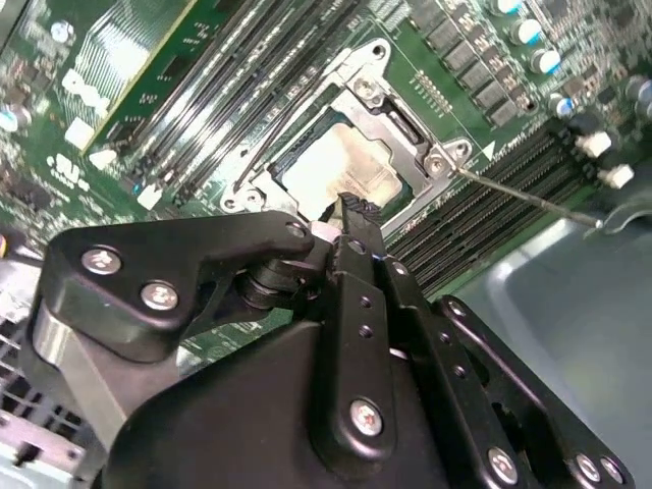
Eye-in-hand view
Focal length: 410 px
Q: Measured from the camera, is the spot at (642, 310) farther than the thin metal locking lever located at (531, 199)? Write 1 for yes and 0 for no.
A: 0
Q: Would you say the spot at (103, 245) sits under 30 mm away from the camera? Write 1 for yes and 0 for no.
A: 0
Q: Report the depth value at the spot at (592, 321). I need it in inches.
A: Approximately 6.2 in.
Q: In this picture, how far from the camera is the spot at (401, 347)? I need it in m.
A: 0.099 m from the camera.
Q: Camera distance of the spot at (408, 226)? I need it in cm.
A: Around 19.9 cm.
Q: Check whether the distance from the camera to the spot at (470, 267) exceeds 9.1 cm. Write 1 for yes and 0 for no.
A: 1
